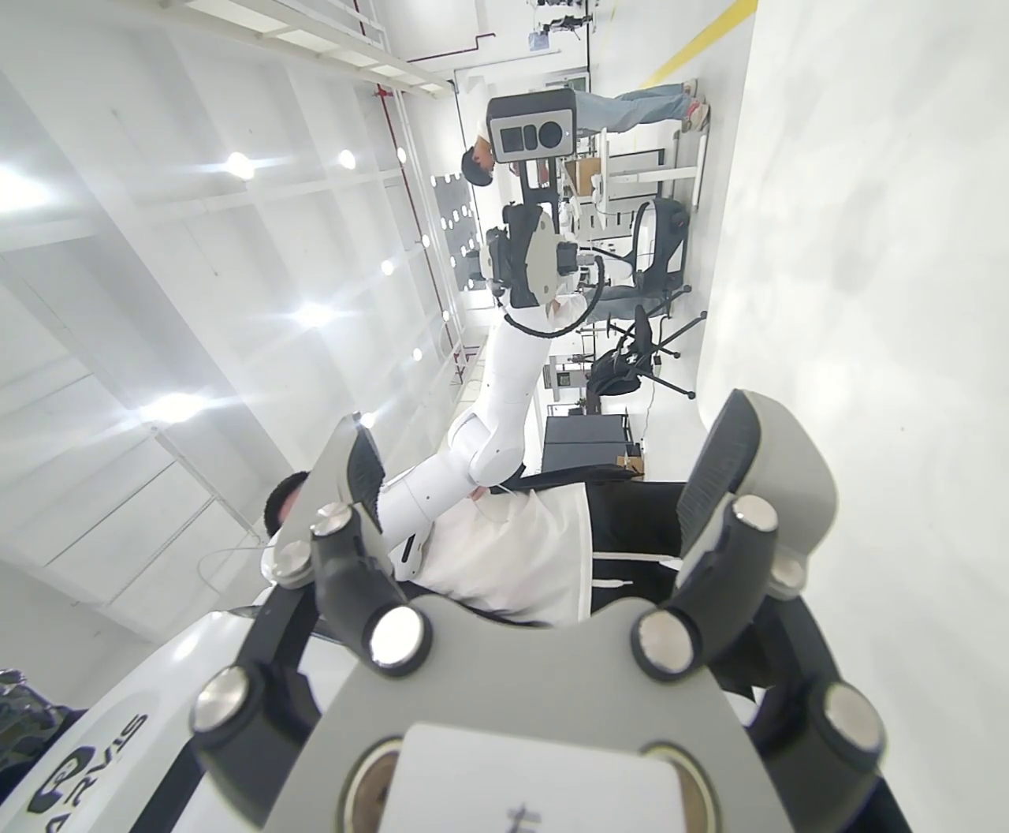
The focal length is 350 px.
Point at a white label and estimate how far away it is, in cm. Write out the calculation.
Location: (457, 779)
Opposite edges: (394, 778), (677, 778)
Span in the image = 677 - 394 = 283 px
Physical span: about 3.6 cm
Distance from the camera = focal length * physical span / span in the image = 350 * 3.6 / 283 = 4.5 cm
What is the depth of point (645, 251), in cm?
278.4
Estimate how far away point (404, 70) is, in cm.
478.5
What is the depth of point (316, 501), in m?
0.087
